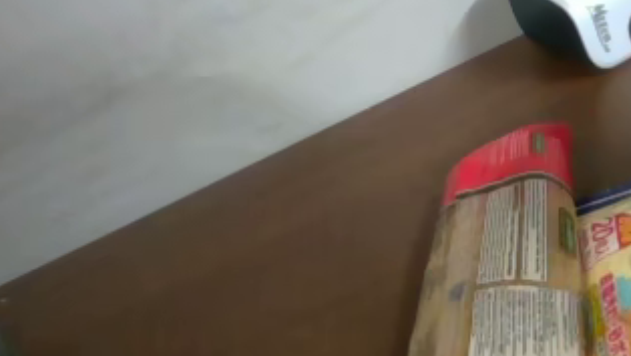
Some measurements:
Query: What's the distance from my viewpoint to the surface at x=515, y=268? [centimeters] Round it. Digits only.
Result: 29
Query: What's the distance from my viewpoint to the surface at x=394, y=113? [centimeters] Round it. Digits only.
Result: 58
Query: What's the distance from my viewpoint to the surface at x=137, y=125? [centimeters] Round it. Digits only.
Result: 60
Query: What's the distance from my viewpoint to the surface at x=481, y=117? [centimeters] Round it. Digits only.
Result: 50
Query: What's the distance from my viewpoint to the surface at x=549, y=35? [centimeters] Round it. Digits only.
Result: 51
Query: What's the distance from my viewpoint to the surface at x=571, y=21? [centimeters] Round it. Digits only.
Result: 46
